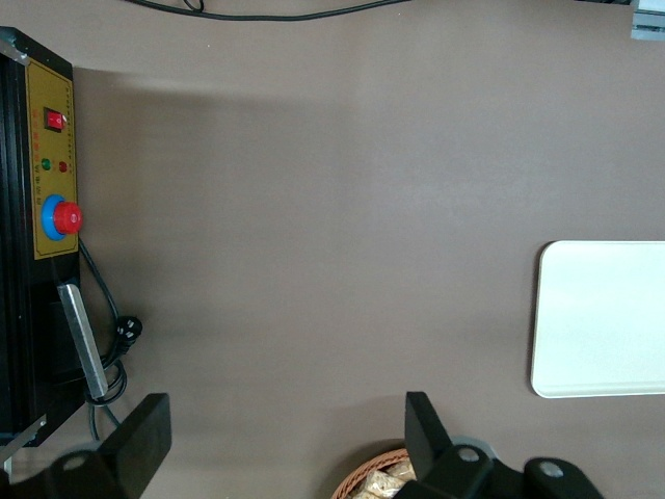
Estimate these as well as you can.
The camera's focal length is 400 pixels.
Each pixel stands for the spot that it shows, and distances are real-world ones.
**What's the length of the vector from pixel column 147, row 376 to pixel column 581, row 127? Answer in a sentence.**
A straight line from pixel column 147, row 376 to pixel column 581, row 127 would be 73.9 centimetres long.

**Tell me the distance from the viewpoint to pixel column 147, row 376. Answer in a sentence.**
The z-distance from the camera to pixel column 147, row 376 is 58.0 centimetres.

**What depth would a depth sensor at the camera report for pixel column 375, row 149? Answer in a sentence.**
Pixel column 375, row 149 appears at a camera distance of 57.0 centimetres.

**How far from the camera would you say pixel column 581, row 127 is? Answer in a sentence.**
The range from the camera to pixel column 581, row 127 is 59.9 centimetres.

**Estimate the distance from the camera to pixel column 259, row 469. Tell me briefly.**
The depth of pixel column 259, row 469 is 61.2 centimetres.

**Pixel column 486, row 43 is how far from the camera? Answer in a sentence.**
From where the picture was taken, pixel column 486, row 43 is about 57.0 centimetres away.

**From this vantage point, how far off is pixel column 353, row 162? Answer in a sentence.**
The camera sees pixel column 353, row 162 at a depth of 57.0 centimetres.

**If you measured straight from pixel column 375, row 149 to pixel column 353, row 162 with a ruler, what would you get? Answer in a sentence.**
The vector from pixel column 375, row 149 to pixel column 353, row 162 has a length of 3.6 centimetres.

